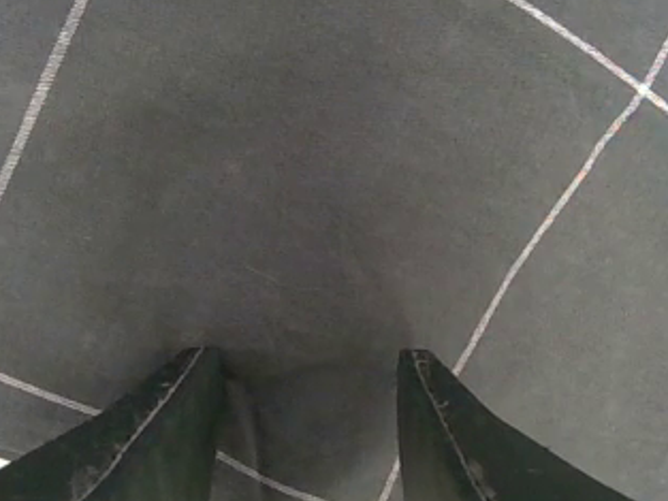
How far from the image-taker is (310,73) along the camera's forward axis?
13.2 centimetres

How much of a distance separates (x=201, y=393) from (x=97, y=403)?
20 millimetres

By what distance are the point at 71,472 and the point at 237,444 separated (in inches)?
2.44

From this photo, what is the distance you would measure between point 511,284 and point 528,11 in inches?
1.89

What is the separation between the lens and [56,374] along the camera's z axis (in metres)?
0.136

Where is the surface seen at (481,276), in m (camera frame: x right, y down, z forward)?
(0.027, 0.005, 0.150)

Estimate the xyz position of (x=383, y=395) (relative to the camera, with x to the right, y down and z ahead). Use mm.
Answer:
(9, 27, 152)

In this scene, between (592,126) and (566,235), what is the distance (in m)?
0.020

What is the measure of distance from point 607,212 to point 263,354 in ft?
0.221

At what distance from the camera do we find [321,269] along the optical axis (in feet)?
0.465

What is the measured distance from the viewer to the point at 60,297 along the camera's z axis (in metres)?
0.132

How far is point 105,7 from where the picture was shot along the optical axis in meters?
0.121

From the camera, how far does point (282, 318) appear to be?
143 millimetres

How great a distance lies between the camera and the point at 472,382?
0.157 meters

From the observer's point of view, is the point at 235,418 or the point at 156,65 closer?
the point at 156,65

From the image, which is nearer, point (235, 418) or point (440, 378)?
point (440, 378)

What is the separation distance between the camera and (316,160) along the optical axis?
136mm

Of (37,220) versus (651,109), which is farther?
(651,109)

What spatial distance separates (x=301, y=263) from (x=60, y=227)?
1.54 inches

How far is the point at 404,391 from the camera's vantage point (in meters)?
0.138

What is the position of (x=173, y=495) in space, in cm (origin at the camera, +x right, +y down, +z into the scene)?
(-2.1, 3.3, 11.1)
